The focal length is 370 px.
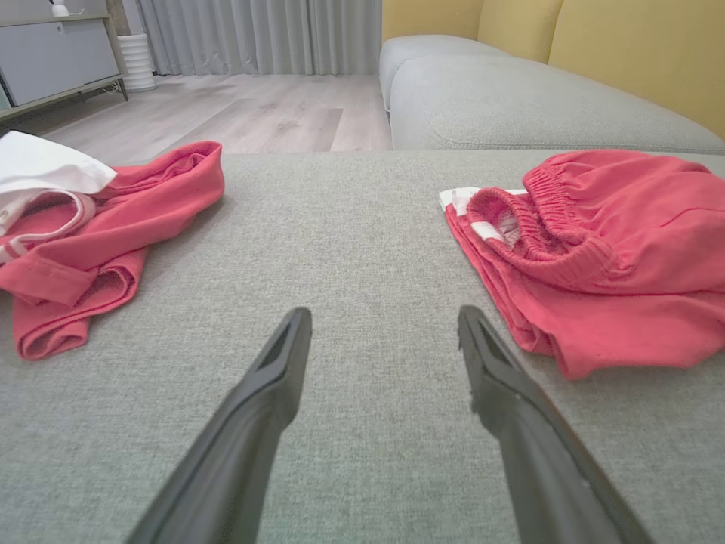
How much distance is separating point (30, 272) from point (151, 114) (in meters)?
2.48

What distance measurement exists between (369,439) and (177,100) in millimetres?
2961

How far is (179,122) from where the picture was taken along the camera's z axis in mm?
2053

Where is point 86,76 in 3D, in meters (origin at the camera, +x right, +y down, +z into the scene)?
(-1.598, -1.133, 2.206)

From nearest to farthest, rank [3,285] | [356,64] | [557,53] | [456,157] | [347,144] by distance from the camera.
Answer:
[3,285] < [456,157] < [557,53] < [347,144] < [356,64]

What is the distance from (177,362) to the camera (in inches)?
6.97

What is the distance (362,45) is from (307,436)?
3.80 metres

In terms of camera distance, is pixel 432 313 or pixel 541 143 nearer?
pixel 432 313

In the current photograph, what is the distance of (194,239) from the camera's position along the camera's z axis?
0.26 metres

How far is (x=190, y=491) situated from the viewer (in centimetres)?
5.7

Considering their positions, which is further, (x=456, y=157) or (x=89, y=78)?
(x=89, y=78)

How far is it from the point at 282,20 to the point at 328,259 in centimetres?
376.5

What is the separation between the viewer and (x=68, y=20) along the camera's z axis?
2039 mm

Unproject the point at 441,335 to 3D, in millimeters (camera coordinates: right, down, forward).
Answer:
(39, 32, 181)

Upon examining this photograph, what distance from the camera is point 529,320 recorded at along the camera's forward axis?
0.539 feet

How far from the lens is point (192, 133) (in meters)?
1.88

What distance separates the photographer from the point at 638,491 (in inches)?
4.93

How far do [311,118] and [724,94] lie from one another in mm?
1826

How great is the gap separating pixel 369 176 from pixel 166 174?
16.3cm

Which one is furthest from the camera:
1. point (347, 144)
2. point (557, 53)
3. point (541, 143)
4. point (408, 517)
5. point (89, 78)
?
point (89, 78)

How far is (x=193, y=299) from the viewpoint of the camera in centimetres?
21.0

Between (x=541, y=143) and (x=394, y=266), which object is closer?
(x=394, y=266)

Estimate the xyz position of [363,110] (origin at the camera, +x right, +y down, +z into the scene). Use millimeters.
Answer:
(11, -971, 2268)
